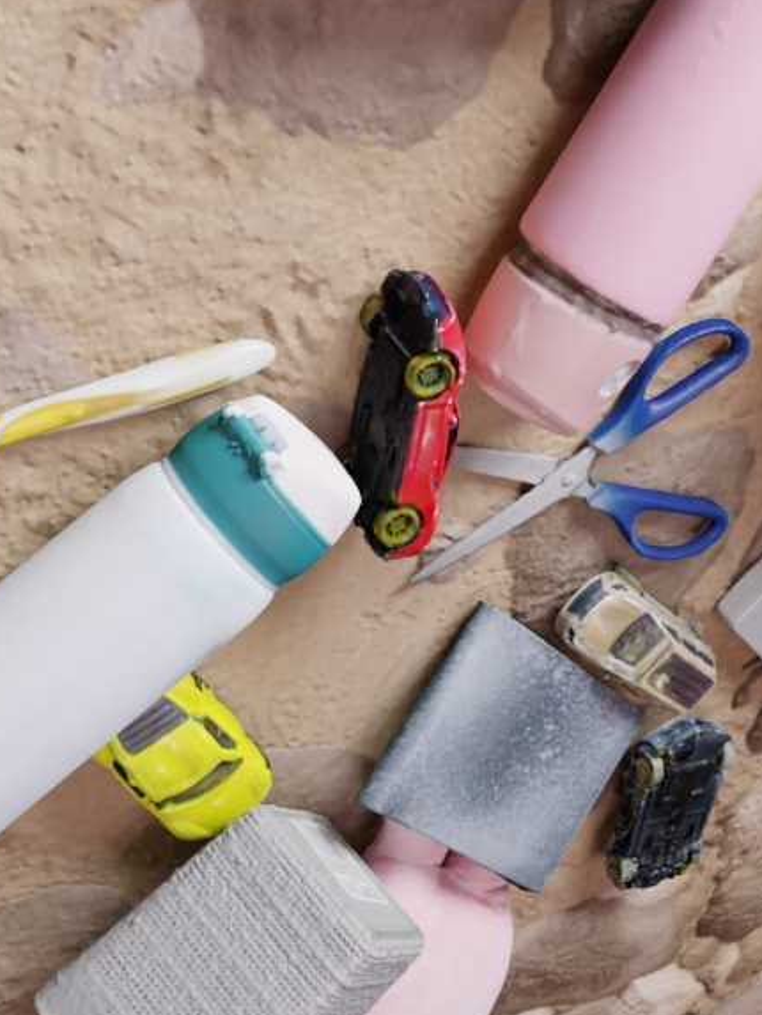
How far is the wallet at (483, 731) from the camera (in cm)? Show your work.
Edge pixels: (565, 655), (446, 850)
True span ≈ 9.8 cm
Span in pixels = √((565 − 446)² + (850 − 655)²) = 228 px
Focal length ≈ 1630 px
Depth = focal length × true span ÷ span in pixels = 1630 × 9.8 ÷ 228 = 70.1 cm
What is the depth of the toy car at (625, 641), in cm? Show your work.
Edge pixels: (573, 593), (703, 698)
True span ≈ 7.4 cm
Span in pixels = √((703 − 573)² + (698 − 593)²) = 167 px
Depth = focal length × true span ÷ span in pixels = 1630 × 7.4 ÷ 167 = 72.2 cm
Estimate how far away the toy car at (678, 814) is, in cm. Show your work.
Edge pixels: (693, 717), (631, 889)
True span ≈ 8.9 cm
Span in pixels = √((693 − 631)² + (889 − 717)²) = 183 px
Depth = focal length × true span ÷ span in pixels = 1630 × 8.9 ÷ 183 = 79.3 cm
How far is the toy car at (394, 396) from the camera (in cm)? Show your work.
Edge pixels: (423, 272), (383, 559)
True span ≈ 10.3 cm
Span in pixels = √((423 − 383)² + (559 − 272)²) = 290 px
Depth = focal length × true span ÷ span in pixels = 1630 × 10.3 ÷ 290 = 57.9 cm
